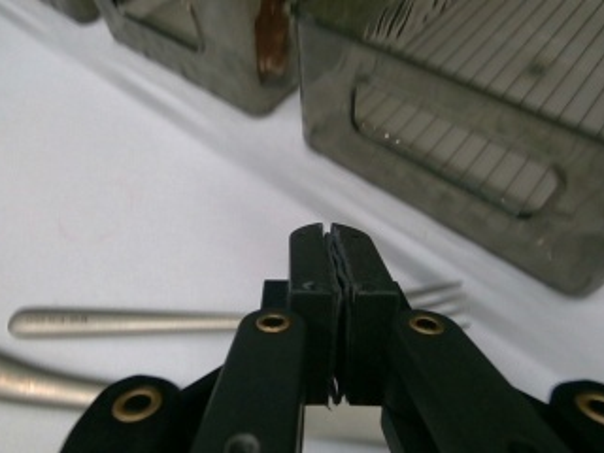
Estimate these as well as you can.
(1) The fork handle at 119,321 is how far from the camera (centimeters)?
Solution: Maybe 17.3 cm.
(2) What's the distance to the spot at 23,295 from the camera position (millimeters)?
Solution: Roughly 185 mm.
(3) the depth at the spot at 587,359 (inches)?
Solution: Somewhere near 6.2 in.
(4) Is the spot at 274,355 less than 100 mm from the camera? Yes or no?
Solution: Yes.
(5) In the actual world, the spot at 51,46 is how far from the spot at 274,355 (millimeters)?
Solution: Estimated: 328 mm.
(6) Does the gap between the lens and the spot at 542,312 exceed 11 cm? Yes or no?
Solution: Yes.
